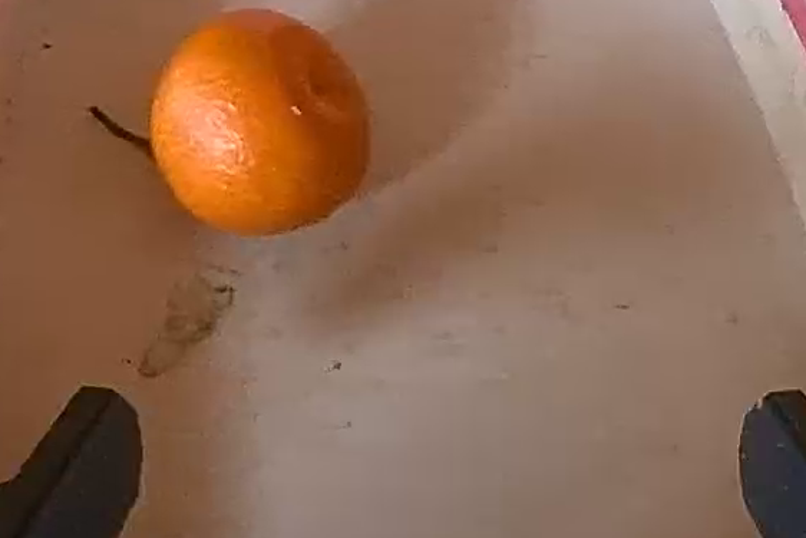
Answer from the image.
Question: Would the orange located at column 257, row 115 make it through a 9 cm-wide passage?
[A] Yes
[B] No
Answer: [A] Yes

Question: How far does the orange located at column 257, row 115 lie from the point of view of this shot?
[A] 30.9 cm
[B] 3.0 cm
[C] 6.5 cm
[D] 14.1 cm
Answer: [D] 14.1 cm

